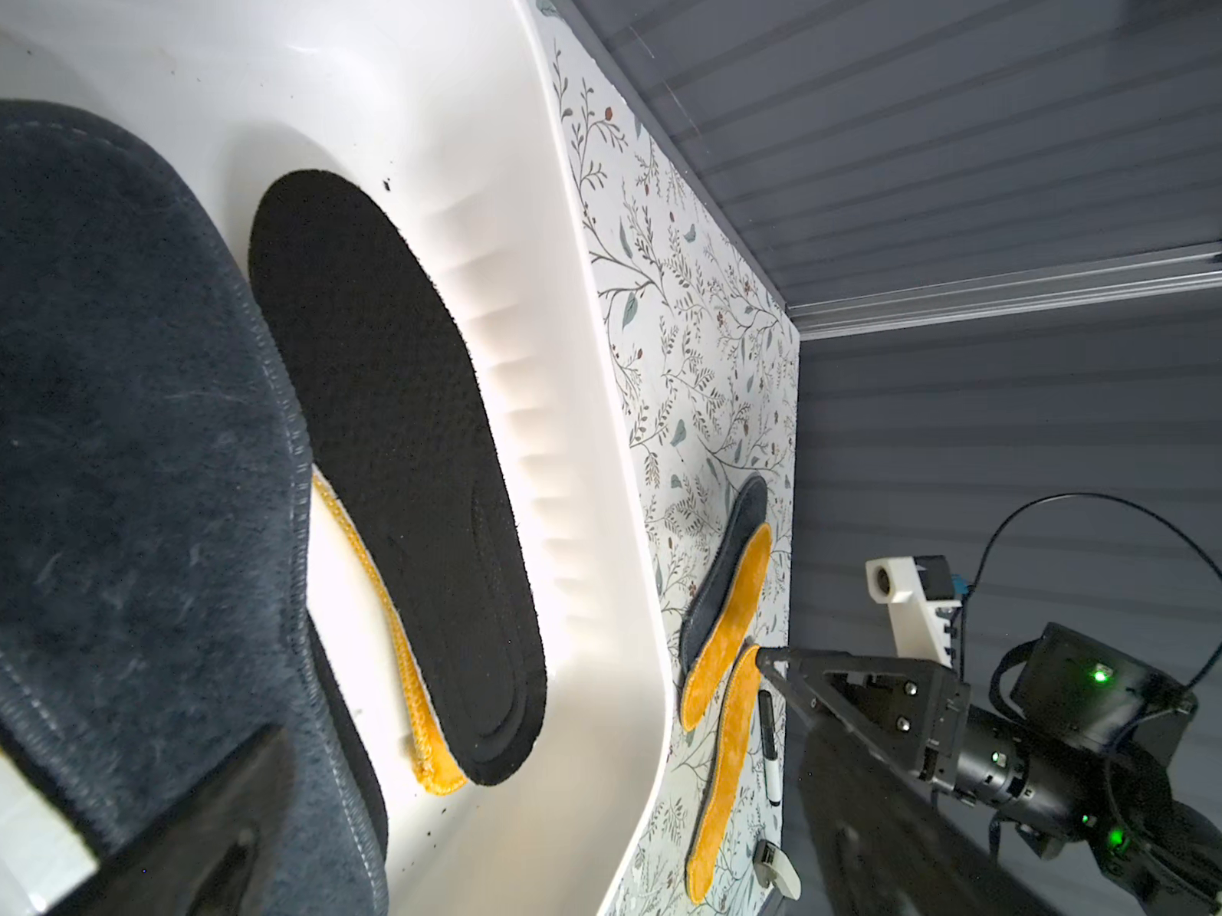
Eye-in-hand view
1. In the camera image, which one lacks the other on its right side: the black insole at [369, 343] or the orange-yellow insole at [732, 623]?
The orange-yellow insole.
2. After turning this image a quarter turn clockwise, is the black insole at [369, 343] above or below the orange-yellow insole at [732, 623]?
Above.
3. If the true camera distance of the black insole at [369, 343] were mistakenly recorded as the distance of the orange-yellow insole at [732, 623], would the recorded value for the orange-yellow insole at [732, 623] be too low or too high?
Too low.
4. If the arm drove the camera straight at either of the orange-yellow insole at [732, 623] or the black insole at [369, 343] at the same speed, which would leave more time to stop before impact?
The orange-yellow insole.
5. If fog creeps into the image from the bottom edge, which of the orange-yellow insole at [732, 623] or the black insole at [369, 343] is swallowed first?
The orange-yellow insole.
